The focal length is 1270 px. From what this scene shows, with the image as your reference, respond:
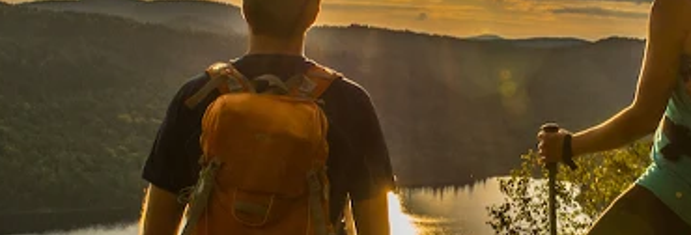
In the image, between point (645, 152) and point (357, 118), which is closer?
point (357, 118)

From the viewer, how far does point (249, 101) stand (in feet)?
10.0

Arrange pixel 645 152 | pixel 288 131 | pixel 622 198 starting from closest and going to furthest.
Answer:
1. pixel 288 131
2. pixel 622 198
3. pixel 645 152

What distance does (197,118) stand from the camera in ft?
10.6

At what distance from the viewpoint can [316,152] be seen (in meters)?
3.06

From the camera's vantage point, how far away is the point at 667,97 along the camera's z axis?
338cm

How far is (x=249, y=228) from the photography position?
309 centimetres

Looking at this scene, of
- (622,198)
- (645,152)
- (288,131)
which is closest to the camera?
(288,131)

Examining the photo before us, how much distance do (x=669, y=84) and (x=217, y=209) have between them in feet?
4.07

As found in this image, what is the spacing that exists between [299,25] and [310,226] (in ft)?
1.63

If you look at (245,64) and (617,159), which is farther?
(617,159)

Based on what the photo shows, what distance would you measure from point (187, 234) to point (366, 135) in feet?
1.64

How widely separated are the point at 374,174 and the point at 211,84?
0.46 m

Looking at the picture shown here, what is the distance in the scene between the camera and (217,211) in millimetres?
3098

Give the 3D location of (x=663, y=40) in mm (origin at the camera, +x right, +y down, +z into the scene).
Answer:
(854, -207, 3341)

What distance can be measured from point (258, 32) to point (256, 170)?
36 centimetres

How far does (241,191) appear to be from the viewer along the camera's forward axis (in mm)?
3072

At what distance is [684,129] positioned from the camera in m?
3.45

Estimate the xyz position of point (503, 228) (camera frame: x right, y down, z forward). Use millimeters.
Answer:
(4983, 3529, 40074)

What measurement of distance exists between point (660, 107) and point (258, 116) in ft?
3.63

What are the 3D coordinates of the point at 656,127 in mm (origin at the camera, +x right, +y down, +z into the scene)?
(879, 31, 3532)

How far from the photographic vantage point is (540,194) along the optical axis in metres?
40.4
